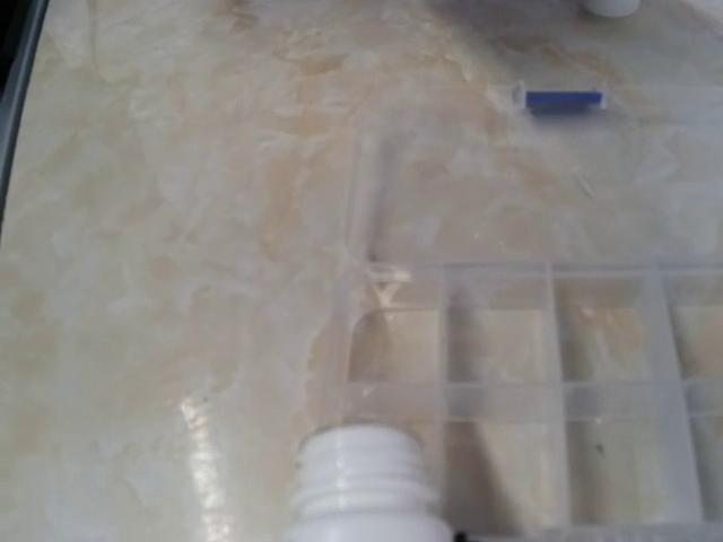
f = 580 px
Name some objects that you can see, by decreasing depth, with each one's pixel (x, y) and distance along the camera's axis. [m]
- clear plastic compartment box: [531, 289], 0.147 m
- white plastic bottle: [365, 482], 0.085 m

